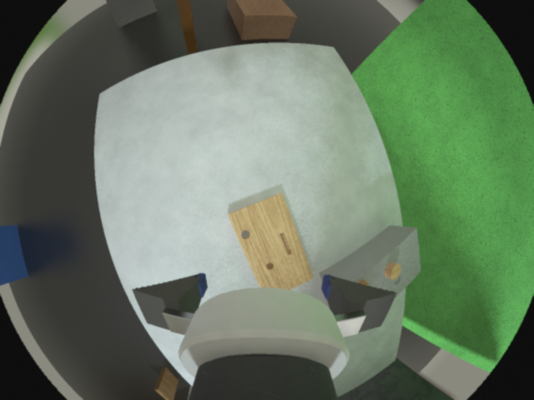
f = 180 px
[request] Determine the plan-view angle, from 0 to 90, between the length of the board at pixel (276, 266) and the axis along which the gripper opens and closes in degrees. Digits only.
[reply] 67
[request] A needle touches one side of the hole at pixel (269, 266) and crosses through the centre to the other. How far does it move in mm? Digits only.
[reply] 13
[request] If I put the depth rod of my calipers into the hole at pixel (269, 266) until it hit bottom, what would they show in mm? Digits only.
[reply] 8
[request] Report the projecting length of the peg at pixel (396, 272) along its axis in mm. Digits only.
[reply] 17
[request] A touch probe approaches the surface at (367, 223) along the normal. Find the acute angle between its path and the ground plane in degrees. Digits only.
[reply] 90
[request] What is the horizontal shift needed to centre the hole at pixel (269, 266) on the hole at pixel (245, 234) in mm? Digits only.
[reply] 68
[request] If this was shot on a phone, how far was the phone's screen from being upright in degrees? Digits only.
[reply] 80
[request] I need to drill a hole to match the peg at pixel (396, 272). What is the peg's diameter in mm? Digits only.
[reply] 29
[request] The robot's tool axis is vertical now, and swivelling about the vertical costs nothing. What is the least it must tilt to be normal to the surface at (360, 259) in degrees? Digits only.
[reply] 90
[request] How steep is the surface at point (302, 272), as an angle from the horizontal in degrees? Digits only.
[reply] 0
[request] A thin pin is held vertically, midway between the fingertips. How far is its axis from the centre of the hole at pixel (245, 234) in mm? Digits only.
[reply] 22
